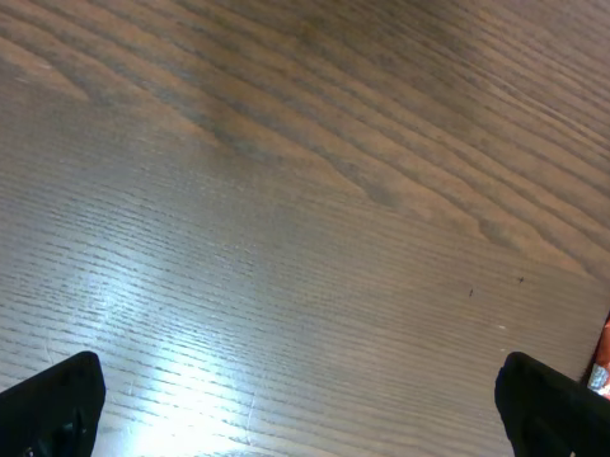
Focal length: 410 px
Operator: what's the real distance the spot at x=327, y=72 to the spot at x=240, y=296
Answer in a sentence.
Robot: The spot at x=240, y=296 lies at a distance from the spot at x=327, y=72 of about 13.9 cm.
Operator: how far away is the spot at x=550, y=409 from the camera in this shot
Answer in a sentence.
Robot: By my estimate, the spot at x=550, y=409 is 7.6 cm from the camera.
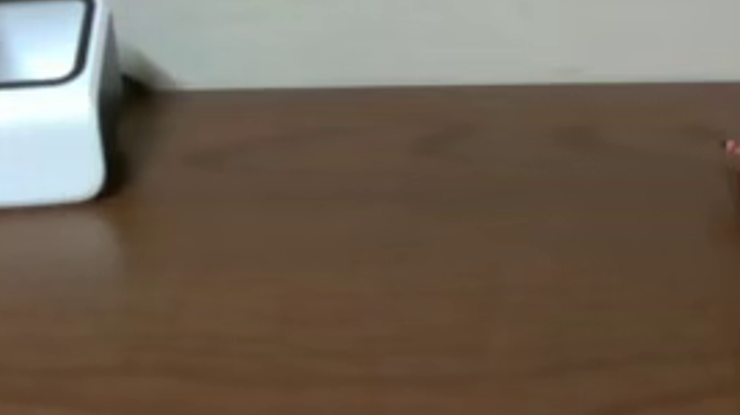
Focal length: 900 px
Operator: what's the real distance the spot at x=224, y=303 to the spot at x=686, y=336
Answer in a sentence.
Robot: The spot at x=686, y=336 lies at a distance from the spot at x=224, y=303 of about 20.2 cm.
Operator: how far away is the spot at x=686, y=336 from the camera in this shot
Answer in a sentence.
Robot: By my estimate, the spot at x=686, y=336 is 37.7 cm from the camera.
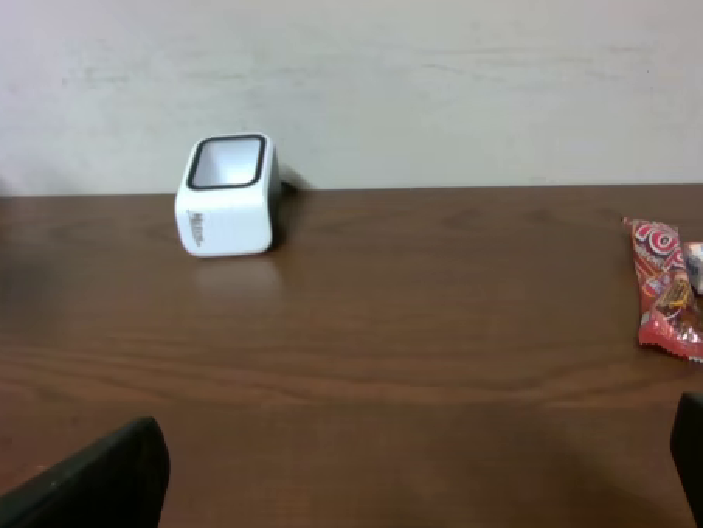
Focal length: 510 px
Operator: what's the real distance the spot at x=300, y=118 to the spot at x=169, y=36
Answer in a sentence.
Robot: The spot at x=169, y=36 lies at a distance from the spot at x=300, y=118 of about 16.2 cm.
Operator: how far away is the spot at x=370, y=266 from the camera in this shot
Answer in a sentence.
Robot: By my estimate, the spot at x=370, y=266 is 46.6 cm from the camera.
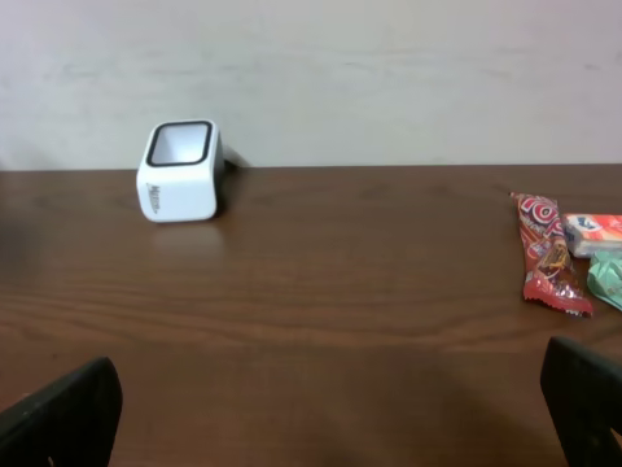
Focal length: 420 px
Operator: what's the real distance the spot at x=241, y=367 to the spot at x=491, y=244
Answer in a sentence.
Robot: The spot at x=491, y=244 lies at a distance from the spot at x=241, y=367 of about 27.5 cm.
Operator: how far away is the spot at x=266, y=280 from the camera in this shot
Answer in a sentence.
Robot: By my estimate, the spot at x=266, y=280 is 39.5 cm from the camera.
